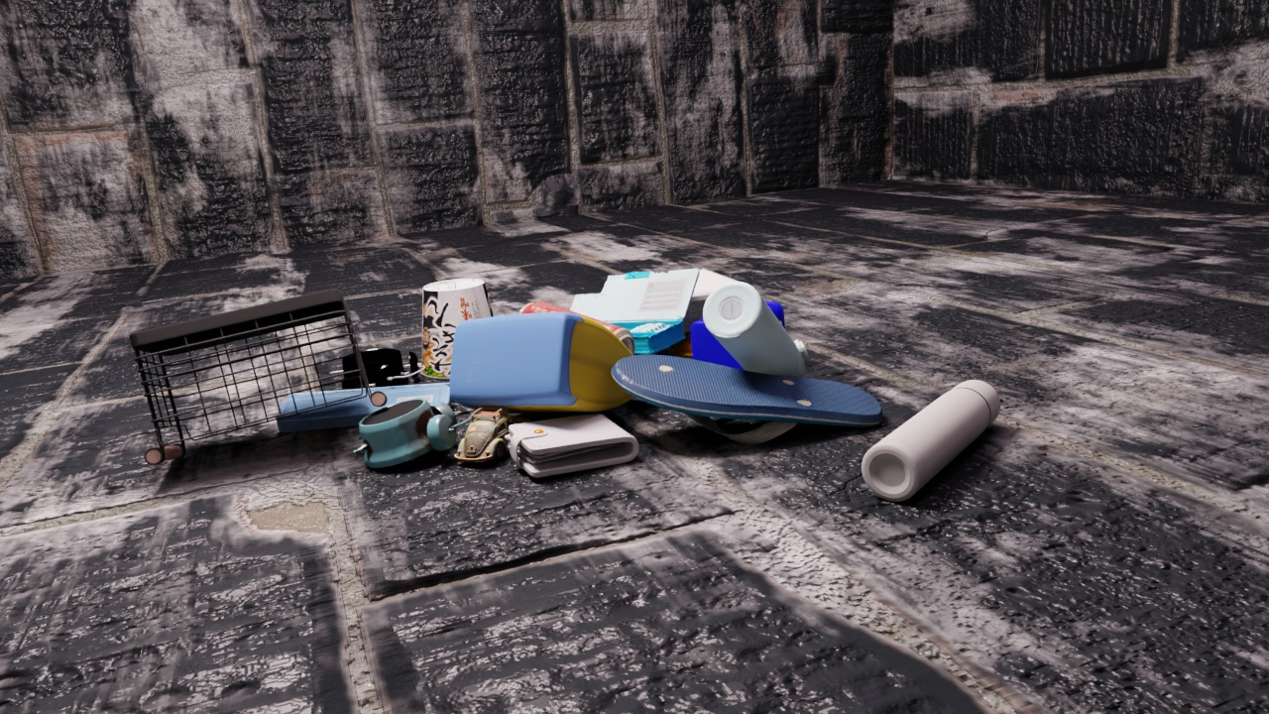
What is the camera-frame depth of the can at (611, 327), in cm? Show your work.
Opposite edges: (525, 304), (635, 344)
Physical size across the view ≈ 15.9 cm
Size in the image = √((635 − 525)² + (344 − 304)²) = 117 px
Focal length ≈ 910 px
Depth = focal length × physical size ÷ size in the image = 910 × 15.9 ÷ 117 = 123.7 cm
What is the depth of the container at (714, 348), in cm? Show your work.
Opposite edges: (691, 347), (785, 322)
Physical size across the view ≈ 12.6 cm
Size in the image = √((785 − 691)² + (347 − 322)²) = 97 px
Depth = focal length × physical size ÷ size in the image = 910 × 12.6 ÷ 97 = 118.2 cm
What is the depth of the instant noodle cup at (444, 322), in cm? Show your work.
Opposite edges: (448, 279), (448, 378)
Physical size across the view ≈ 14.1 cm
Size in the image = 378 − 279 = 99 px
Depth = focal length × physical size ÷ size in the image = 910 × 14.1 ÷ 99 = 129.6 cm
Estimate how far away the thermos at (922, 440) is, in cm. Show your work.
Opposite edges: (868, 487), (997, 392)
Physical size across the view ≈ 15.1 cm
Size in the image = √((997 − 868)² + (487 − 392)²) = 160 px
Depth = focal length × physical size ÷ size in the image = 910 × 15.1 ÷ 160 = 85.9 cm
